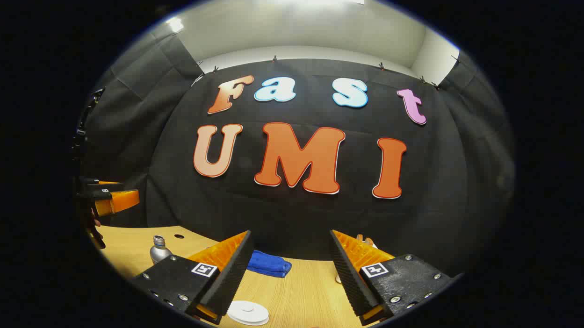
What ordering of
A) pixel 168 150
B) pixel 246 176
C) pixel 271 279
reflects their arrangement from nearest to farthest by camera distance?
pixel 271 279, pixel 246 176, pixel 168 150

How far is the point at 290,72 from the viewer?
33.19 inches

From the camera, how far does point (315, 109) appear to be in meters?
0.698

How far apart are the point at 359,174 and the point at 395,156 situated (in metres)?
0.203

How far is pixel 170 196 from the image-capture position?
68.6 centimetres

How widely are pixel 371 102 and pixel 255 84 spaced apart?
0.710 meters

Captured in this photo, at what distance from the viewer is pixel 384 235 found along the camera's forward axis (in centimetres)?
51.5

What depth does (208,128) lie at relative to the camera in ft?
2.450

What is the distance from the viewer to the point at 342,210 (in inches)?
22.94

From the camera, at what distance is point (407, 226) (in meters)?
0.487

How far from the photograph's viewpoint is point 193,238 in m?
0.571

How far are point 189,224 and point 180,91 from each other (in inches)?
50.40

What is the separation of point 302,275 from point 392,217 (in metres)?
0.478

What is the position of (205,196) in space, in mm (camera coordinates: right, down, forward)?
(-450, 191, 667)

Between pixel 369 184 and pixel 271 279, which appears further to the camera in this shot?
pixel 369 184

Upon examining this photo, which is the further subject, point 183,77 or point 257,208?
point 183,77

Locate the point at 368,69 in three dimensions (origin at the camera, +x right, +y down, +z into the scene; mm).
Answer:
(542, -765, 755)
